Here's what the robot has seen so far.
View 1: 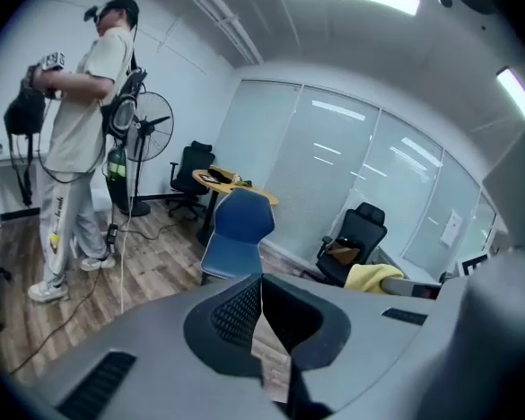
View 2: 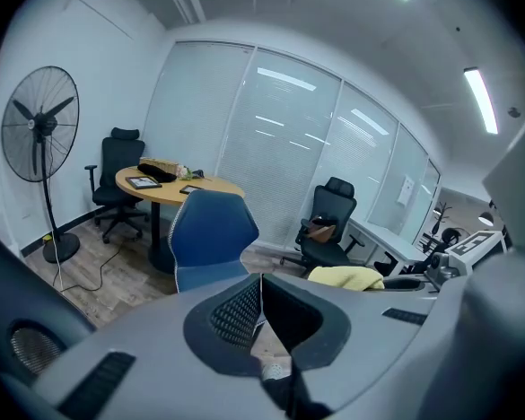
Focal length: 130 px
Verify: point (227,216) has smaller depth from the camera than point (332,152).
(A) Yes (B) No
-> A
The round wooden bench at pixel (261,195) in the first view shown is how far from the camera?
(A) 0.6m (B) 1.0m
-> B
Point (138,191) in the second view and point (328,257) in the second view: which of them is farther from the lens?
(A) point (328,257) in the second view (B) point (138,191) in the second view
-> A
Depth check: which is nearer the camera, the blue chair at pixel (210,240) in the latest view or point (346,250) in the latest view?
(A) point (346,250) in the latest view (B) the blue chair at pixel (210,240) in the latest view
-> B
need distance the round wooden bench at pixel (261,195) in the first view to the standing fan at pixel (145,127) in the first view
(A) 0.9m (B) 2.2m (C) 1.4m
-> C
